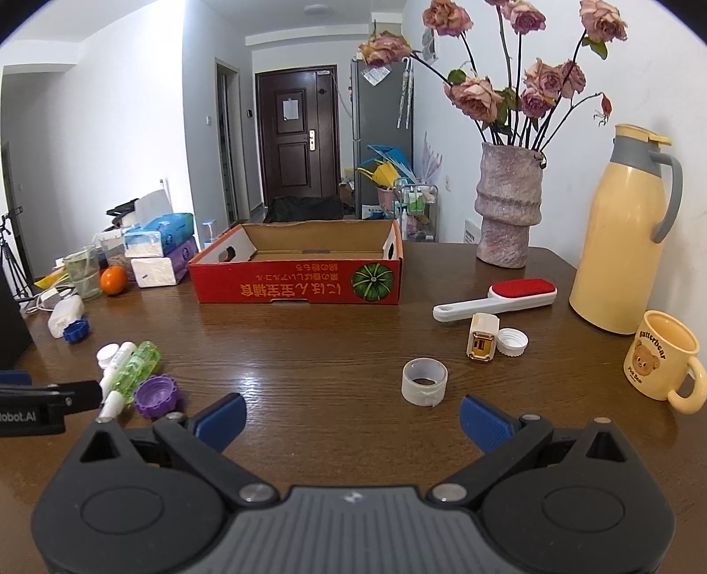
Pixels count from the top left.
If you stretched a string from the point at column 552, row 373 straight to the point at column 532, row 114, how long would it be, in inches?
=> I get 15.7 inches.
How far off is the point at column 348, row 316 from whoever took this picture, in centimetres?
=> About 45.4 centimetres from the camera.
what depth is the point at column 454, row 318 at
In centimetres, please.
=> Close to 41.8 centimetres.
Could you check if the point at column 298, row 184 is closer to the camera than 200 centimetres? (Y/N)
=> N
